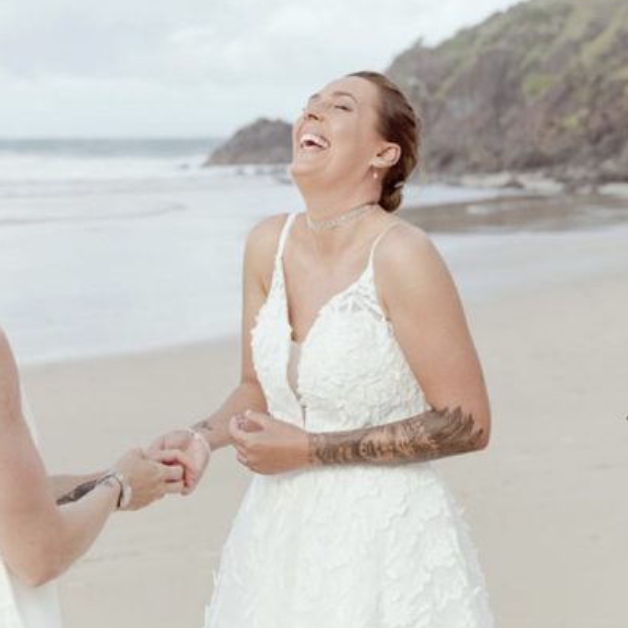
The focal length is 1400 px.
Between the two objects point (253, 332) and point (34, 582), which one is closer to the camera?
point (34, 582)

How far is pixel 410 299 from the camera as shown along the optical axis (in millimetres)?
2942

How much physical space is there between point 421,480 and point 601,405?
603 cm

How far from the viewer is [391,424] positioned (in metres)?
3.02

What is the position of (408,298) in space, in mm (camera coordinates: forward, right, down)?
(2944, 199, -33)

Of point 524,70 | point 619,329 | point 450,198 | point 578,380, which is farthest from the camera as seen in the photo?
point 524,70

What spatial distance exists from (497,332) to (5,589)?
9280mm

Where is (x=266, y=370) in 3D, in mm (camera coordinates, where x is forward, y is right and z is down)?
(3153, -107, 128)

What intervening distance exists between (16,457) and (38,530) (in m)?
0.14

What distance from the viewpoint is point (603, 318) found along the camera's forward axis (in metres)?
11.9

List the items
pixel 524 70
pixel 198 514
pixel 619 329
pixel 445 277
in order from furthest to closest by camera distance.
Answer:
1. pixel 524 70
2. pixel 619 329
3. pixel 198 514
4. pixel 445 277

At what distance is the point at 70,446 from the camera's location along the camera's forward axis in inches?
327

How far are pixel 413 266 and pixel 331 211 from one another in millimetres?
288

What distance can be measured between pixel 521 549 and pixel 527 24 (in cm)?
6725

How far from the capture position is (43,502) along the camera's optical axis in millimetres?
2280

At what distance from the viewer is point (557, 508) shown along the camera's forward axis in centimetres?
694

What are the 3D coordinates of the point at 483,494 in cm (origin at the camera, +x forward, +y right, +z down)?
(718, 86, 92)

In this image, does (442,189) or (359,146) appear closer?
(359,146)

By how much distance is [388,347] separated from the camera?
3008mm

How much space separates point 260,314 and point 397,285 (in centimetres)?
42

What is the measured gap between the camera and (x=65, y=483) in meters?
2.80

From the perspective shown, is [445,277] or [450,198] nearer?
[445,277]

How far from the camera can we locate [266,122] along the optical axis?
5697 centimetres
